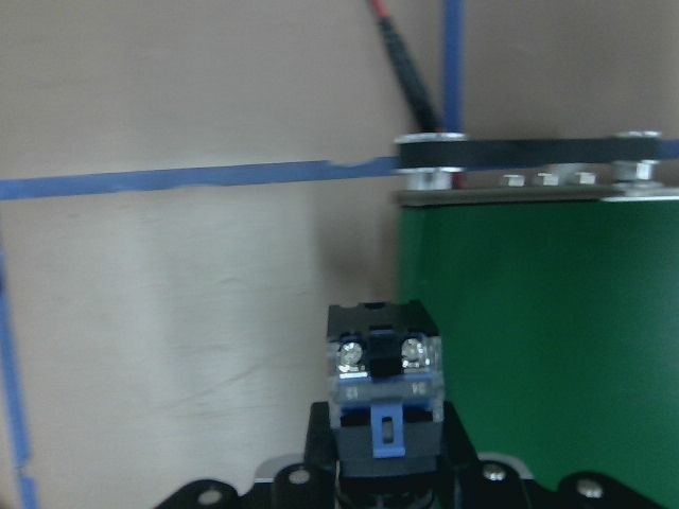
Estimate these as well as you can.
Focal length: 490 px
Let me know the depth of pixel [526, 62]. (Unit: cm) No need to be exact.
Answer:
25
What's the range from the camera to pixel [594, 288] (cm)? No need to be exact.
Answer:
19
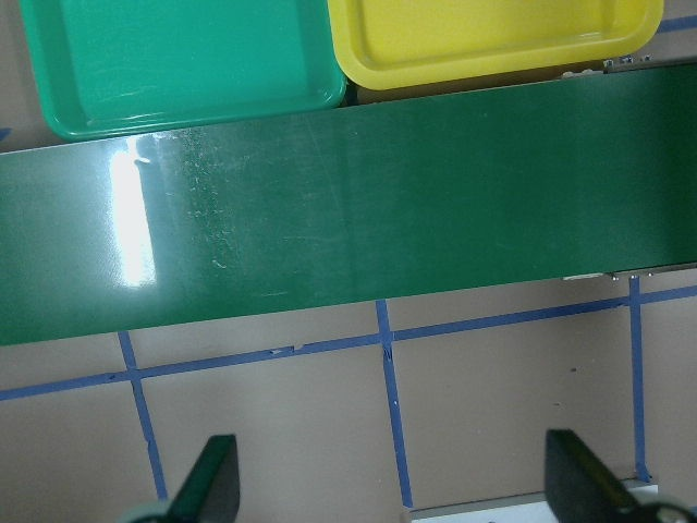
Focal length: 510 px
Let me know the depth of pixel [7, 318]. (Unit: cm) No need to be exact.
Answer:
40
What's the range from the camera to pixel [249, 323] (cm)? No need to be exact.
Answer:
48
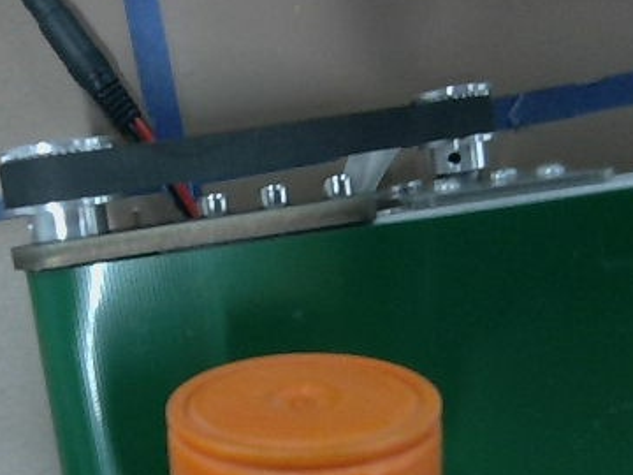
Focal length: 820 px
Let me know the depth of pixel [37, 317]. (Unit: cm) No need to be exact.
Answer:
18
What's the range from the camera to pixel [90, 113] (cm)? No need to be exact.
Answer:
24
